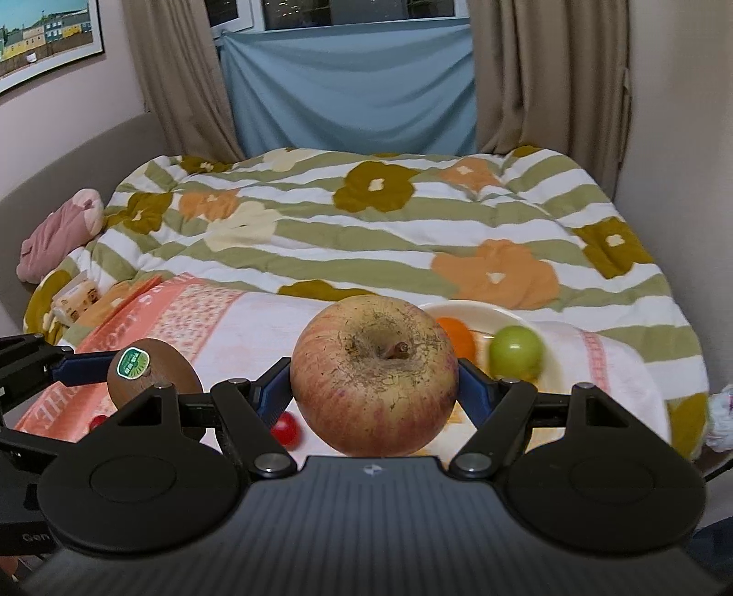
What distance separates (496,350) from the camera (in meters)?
0.293

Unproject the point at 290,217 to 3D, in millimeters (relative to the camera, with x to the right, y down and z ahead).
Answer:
(-227, -181, 936)

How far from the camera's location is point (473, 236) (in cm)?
79.2

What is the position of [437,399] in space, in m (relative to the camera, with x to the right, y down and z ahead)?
(0.022, 0.038, 0.106)

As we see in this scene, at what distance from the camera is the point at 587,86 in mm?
941

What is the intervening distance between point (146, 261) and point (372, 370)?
1071mm

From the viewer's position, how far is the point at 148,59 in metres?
1.130

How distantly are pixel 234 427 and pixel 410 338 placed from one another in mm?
69

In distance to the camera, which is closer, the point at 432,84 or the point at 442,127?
the point at 432,84

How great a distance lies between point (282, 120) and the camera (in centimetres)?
147.1

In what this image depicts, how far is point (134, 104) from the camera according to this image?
124.5cm

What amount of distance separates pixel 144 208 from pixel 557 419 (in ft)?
4.279

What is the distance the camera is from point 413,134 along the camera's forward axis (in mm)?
1412

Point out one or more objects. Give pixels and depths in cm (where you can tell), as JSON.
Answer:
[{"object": "large red-yellow apple", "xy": [374, 376], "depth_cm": 10.4}, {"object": "pink plush", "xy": [60, 234]}, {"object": "green fruit", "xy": [516, 351], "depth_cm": 28.1}, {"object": "tissue pack", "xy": [76, 298]}, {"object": "orange fruit", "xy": [456, 339]}, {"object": "flowered striped quilt", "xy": [367, 229], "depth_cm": 86.4}]

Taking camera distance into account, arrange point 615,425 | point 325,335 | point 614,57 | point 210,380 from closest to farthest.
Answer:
point 615,425
point 325,335
point 210,380
point 614,57

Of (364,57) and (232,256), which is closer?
(232,256)

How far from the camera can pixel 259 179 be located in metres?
1.208

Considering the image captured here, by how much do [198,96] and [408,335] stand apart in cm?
162.7
